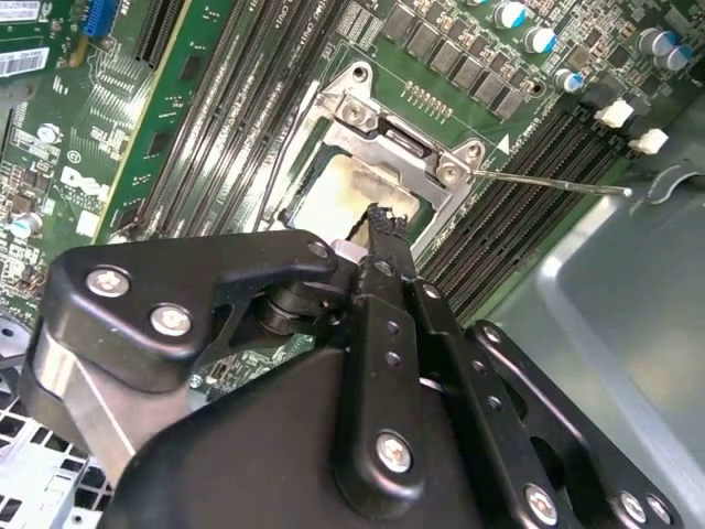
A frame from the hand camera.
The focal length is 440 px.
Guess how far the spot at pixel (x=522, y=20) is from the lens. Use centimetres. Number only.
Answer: 14.9
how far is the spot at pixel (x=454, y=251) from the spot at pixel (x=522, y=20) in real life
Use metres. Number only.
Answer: 0.096
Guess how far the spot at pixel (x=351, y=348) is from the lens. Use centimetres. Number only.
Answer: 8.6
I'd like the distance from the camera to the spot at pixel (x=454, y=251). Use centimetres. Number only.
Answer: 20.3
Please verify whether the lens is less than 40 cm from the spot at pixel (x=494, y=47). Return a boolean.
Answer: true
